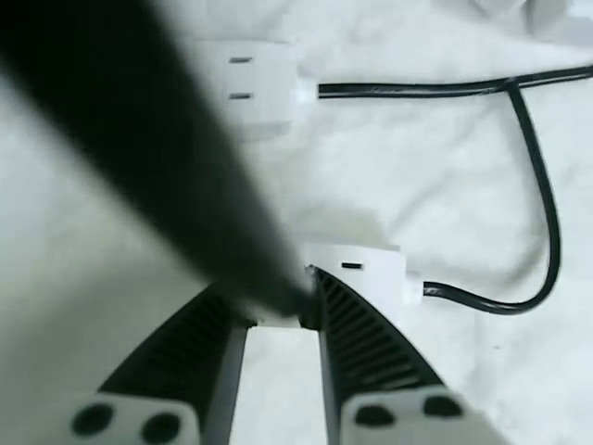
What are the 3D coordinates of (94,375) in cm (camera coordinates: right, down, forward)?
(-7.2, 5.2, 14.3)

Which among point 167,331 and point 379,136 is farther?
point 379,136

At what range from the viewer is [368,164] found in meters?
0.16

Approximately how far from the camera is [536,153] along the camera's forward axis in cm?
16.1

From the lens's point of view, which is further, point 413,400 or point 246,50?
point 246,50

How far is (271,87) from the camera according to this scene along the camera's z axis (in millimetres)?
154

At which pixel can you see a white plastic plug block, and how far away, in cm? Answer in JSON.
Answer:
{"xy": [366, 271], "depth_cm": 13.8}

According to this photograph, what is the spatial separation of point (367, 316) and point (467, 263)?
0.07 meters

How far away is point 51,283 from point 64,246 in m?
0.01

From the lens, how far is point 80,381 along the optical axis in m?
0.14

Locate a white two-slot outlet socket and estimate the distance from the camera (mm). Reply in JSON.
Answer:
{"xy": [252, 85], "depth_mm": 154}

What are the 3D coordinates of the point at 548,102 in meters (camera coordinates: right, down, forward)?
(0.094, -0.047, 0.163)

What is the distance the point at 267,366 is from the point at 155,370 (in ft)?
0.22

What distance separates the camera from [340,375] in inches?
3.55

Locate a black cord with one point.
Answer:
(537, 298)

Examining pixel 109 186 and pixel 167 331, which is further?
pixel 109 186

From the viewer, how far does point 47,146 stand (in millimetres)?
147

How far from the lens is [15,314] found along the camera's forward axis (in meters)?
0.14

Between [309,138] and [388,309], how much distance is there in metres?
0.07

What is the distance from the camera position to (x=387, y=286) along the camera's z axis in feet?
0.45
